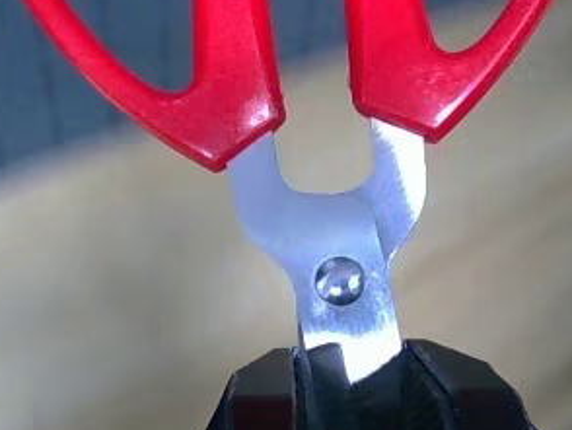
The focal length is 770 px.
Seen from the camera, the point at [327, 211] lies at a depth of 3.8 inches.
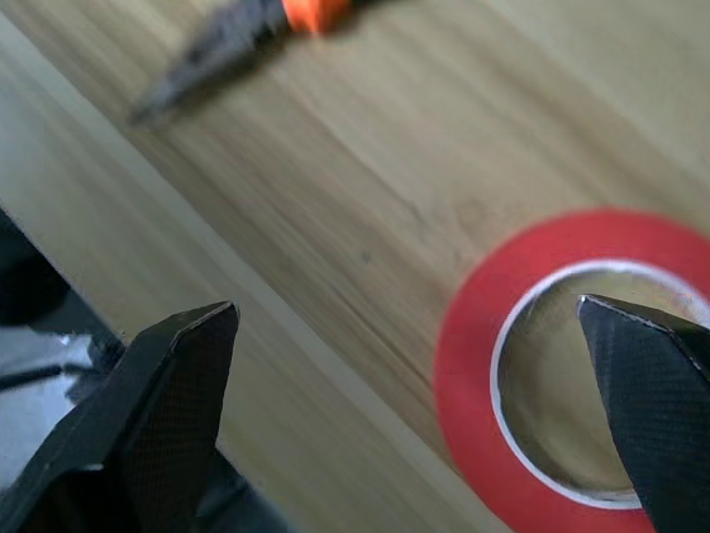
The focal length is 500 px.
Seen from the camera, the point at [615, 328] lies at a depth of 3.5 inches.
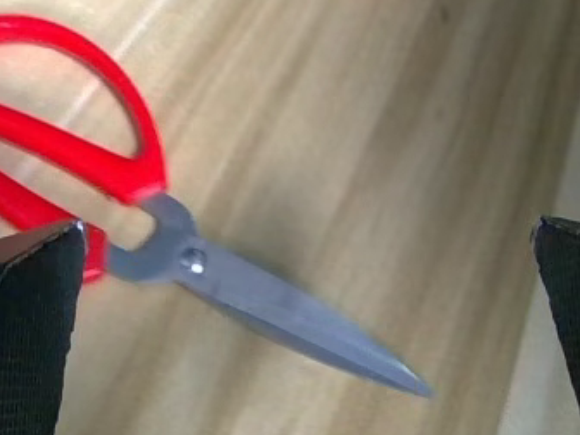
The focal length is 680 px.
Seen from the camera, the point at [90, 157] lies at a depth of 7.0 inches.
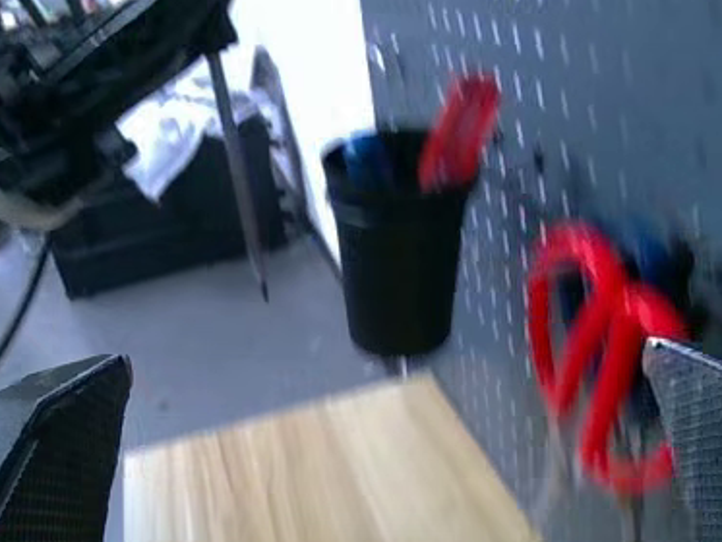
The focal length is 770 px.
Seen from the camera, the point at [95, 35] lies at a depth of 11.0 inches.
